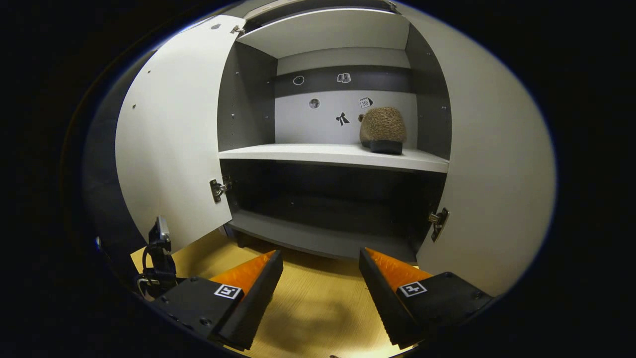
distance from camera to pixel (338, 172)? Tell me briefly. It's 20.4 inches away.
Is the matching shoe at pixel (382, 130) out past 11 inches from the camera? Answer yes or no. No
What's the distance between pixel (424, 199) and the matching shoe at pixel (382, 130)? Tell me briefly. About 7.5 inches.
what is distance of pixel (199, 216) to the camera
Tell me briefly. The camera is 11.0 inches from pixel (199, 216).
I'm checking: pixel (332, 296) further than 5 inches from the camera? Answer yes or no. Yes
